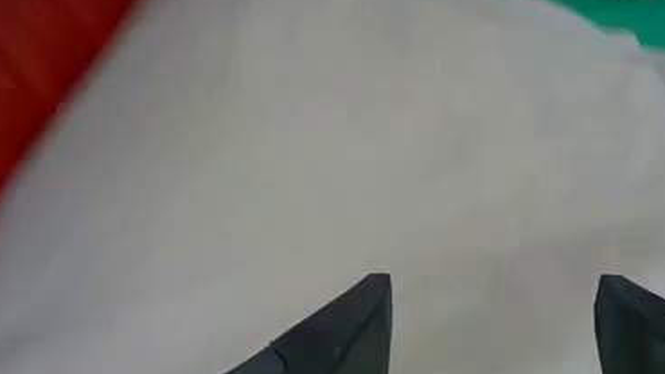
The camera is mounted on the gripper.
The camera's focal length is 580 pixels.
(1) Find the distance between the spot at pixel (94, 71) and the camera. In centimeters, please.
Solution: 26.0 cm
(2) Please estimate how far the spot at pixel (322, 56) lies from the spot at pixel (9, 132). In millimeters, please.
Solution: 133 mm
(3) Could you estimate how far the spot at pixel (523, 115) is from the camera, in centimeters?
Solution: 25.9 cm
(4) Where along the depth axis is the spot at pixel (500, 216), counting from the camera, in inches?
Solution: 9.3 in
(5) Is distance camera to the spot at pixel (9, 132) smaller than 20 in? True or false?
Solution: true
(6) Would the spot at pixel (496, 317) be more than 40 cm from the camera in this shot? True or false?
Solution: false
